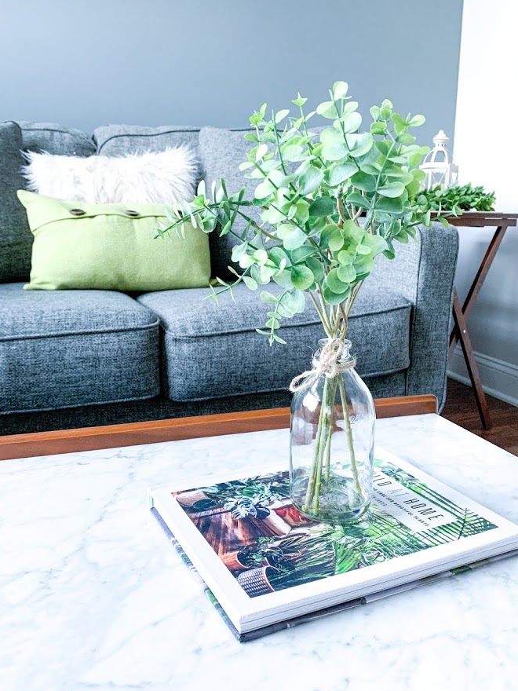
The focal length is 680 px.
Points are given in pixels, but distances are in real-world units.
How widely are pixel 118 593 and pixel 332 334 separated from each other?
0.31m

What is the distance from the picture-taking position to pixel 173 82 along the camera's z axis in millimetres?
2376

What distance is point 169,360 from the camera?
147cm

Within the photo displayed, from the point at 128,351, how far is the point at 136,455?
53 centimetres

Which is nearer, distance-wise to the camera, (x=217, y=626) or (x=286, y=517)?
(x=217, y=626)

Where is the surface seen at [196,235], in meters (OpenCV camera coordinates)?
(-0.16, -0.29, 1.80)

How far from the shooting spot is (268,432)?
3.33ft

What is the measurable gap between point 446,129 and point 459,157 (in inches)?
5.3

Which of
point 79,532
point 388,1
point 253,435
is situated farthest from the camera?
point 388,1

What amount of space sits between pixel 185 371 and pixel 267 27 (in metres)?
1.57

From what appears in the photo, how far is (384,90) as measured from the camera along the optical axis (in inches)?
105

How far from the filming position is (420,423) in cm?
107

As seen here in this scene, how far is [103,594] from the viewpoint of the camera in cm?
60

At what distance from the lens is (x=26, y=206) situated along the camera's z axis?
1.79 m

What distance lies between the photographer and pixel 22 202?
1.80 meters

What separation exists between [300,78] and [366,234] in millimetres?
2141

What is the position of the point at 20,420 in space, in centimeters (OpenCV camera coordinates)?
(-50, 16, 143)

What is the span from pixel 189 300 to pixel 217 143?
68 centimetres

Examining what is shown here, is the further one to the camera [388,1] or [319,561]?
[388,1]

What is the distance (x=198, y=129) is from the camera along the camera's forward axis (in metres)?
2.16

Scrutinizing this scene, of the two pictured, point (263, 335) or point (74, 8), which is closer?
point (263, 335)

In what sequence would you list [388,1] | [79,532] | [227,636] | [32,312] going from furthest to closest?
[388,1] → [32,312] → [79,532] → [227,636]

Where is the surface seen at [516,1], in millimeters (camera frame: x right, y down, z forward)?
(895, -1196, 2363)
